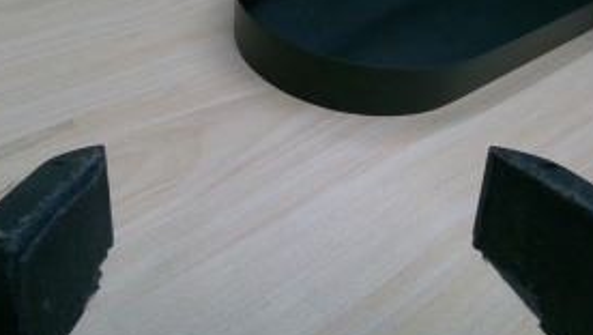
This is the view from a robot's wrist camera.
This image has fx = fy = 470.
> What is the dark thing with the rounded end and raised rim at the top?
It looks like a dark tray.
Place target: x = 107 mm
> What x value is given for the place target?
107 mm
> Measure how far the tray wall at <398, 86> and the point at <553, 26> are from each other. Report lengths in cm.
10.9 centimetres.
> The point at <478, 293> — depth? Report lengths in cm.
18.0 centimetres.
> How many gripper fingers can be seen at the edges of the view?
Two gripper fingers are visible.
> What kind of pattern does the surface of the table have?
It has a pale wood grain with streaks running across it.
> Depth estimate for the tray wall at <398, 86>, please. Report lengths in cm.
23.0 centimetres.
